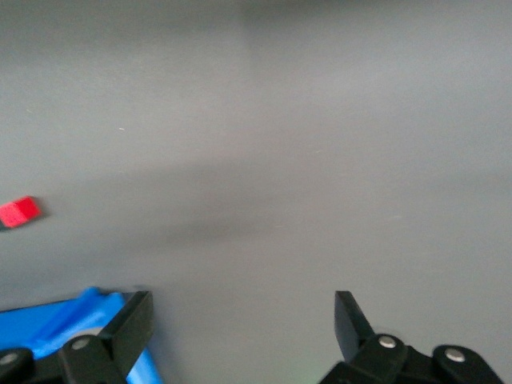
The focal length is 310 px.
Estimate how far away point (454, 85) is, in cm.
42.2
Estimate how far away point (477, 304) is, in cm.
53.6
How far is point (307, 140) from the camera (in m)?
0.461
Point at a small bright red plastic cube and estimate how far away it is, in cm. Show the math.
Pixel: (18, 212)
Edge pixels: (15, 201), (23, 223)
Size in pixels = √((23 - 15)² + (223 - 201)²) = 23 px
Actual size ≈ 3.9 cm
Distance = focal length · actual size / size in pixels = 310 · 3.9 / 23 = 52.6 cm
